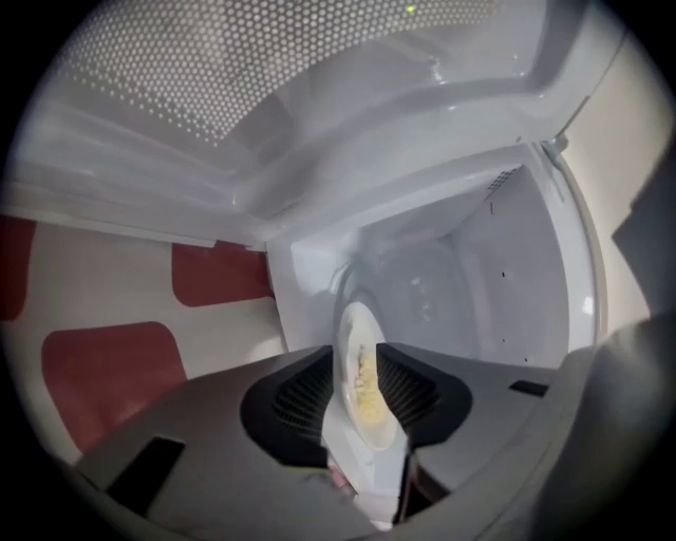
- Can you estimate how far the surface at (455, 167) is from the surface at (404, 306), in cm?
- 29.7cm.
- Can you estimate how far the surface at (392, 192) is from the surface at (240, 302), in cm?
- 13.0cm.
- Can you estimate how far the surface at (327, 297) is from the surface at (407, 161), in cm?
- 11.8cm.
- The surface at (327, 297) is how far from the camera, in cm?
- 14.1cm.
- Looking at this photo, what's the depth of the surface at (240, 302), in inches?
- 4.1in.
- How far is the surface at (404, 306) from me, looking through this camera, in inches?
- 12.7in.
